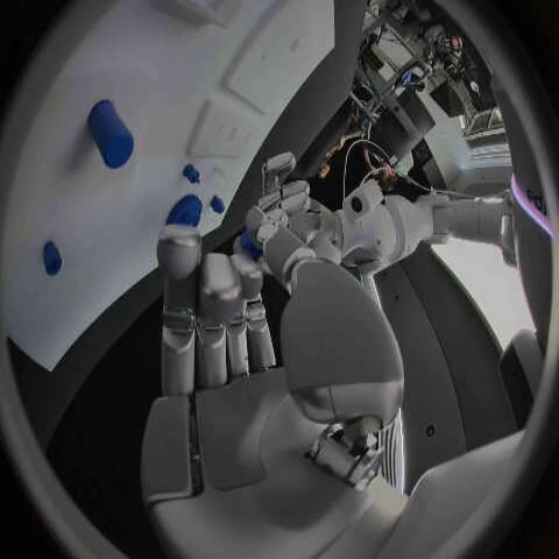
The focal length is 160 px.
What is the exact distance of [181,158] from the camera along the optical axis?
0.426 feet

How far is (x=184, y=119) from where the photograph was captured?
0.324 feet

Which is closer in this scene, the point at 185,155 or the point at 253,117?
the point at 185,155

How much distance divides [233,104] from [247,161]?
0.136 m

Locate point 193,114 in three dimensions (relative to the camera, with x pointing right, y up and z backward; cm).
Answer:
(-7.5, 12.0, -10.3)

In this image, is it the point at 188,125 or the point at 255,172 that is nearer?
the point at 188,125

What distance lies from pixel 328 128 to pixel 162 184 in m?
1.320

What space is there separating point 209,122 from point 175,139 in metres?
0.036

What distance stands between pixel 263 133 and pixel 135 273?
26.9cm

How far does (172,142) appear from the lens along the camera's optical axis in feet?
0.349

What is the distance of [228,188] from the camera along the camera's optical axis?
27.7 centimetres

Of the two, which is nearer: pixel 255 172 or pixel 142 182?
pixel 142 182

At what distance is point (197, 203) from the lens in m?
0.194

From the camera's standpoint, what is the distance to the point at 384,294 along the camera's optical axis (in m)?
2.012

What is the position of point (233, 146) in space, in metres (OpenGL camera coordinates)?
(-0.057, 0.145, -0.182)

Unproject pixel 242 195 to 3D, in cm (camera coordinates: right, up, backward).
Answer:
(-8.1, 16.8, -37.1)

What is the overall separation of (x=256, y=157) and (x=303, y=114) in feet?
0.501

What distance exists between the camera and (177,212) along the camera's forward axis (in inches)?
6.72

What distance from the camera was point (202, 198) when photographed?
8.62 inches

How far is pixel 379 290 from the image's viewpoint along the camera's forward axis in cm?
212.3

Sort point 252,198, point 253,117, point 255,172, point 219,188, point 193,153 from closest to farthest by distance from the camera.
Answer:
point 193,153 < point 253,117 < point 219,188 < point 255,172 < point 252,198

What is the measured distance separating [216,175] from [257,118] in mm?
92

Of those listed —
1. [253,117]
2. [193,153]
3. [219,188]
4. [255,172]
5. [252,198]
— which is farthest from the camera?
[252,198]
